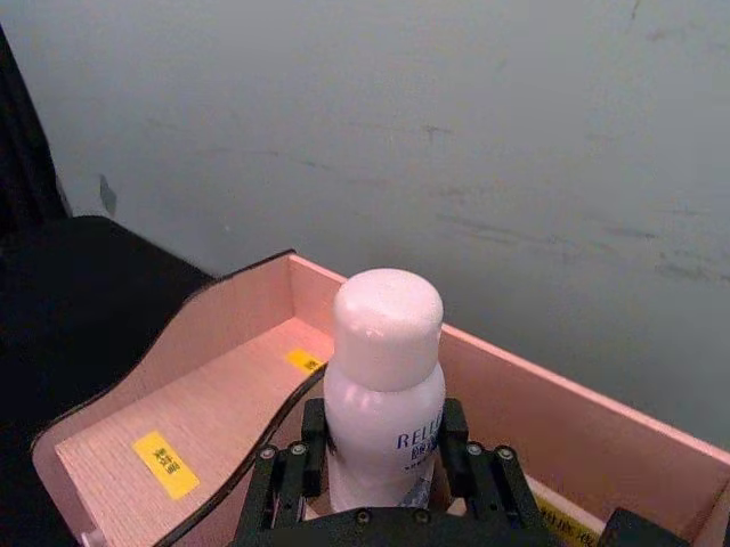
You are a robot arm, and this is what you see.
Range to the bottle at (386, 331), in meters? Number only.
0.121
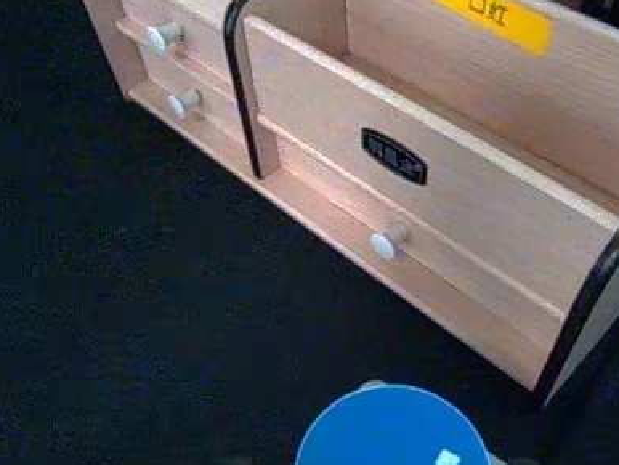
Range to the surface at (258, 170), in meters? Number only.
0.302
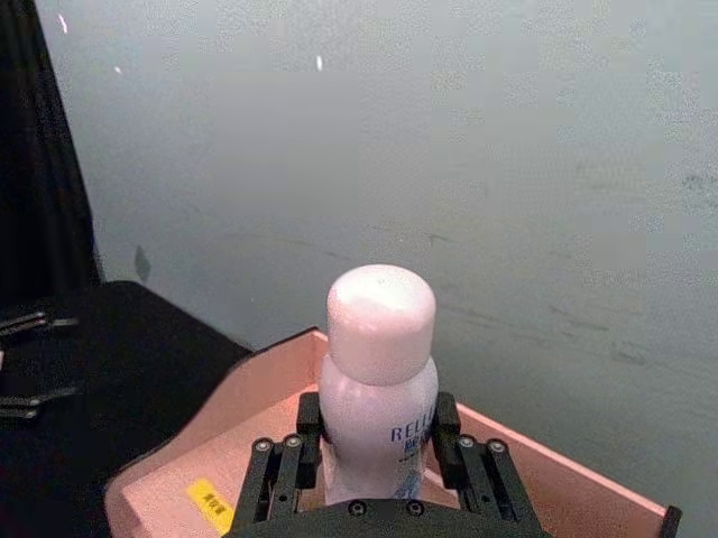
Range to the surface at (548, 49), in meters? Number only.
0.277
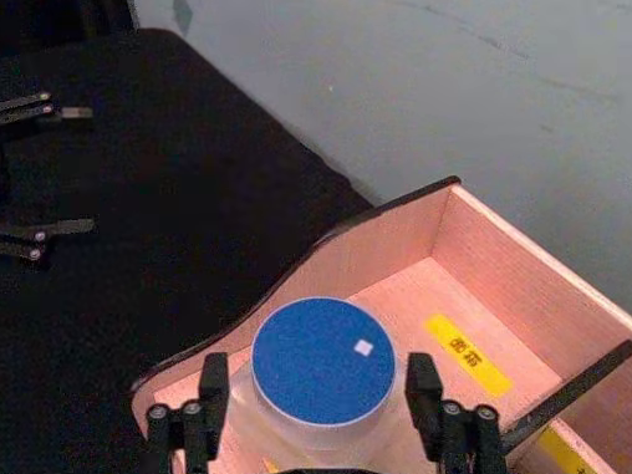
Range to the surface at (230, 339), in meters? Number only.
0.236
